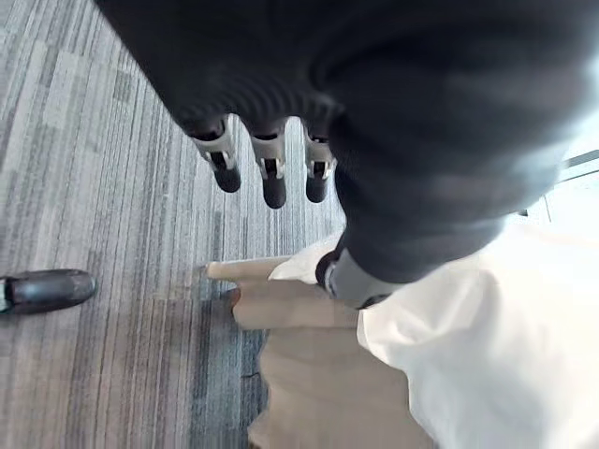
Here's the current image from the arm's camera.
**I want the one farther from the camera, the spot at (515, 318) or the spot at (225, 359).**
spot at (225, 359)

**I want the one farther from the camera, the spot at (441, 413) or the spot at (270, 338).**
spot at (270, 338)

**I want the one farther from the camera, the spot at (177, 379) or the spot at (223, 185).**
spot at (177, 379)

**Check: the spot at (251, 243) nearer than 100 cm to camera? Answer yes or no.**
yes

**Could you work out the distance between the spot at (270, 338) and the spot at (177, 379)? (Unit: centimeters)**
23.2

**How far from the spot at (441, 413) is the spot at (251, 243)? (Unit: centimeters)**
54.1

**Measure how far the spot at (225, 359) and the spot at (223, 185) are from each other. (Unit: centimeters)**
52.5

